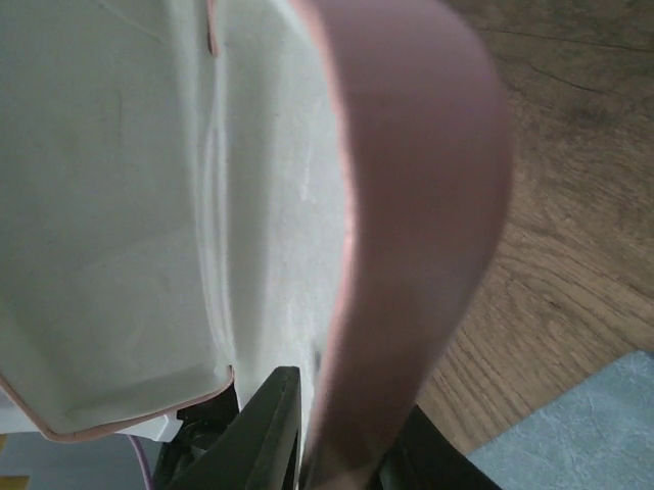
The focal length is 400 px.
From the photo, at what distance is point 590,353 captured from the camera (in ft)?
0.820

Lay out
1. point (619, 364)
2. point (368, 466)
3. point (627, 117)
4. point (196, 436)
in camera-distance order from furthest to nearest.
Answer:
point (196, 436), point (627, 117), point (619, 364), point (368, 466)

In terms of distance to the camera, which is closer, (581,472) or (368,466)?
(368,466)

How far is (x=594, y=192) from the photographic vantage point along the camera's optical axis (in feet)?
0.901

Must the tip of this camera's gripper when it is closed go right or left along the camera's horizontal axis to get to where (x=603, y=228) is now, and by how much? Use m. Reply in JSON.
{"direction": "right", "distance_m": 0.184}

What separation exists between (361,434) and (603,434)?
204 mm

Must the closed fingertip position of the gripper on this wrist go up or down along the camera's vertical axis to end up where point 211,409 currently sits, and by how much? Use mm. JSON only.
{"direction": "down", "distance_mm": 149}

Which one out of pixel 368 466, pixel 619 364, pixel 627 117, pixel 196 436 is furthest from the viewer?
pixel 196 436

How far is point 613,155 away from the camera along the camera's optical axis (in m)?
0.271

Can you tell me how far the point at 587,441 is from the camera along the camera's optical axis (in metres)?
0.209

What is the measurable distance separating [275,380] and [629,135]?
30.1 centimetres

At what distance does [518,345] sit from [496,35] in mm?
306

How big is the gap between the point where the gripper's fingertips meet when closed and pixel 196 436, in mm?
413

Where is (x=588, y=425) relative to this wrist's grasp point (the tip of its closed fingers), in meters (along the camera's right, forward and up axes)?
(0.139, 0.115, -0.062)

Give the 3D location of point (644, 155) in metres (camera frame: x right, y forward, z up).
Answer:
(0.206, 0.255, 0.058)

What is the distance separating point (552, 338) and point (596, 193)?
105 millimetres

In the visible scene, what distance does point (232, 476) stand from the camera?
0.170 ft

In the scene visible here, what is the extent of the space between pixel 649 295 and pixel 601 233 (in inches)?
1.95

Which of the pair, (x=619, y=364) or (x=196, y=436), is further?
(x=196, y=436)

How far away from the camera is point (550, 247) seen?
11.44 inches

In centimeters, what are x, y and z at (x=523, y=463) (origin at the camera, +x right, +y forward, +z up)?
(11.7, 23.2, -12.9)

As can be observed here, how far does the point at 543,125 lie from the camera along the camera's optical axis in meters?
0.324

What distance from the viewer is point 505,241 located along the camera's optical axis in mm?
325

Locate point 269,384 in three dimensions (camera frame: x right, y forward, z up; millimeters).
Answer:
(-11, 81, -28)

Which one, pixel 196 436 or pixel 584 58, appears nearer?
pixel 584 58

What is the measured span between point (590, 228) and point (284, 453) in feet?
0.919

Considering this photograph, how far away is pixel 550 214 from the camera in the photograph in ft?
0.976
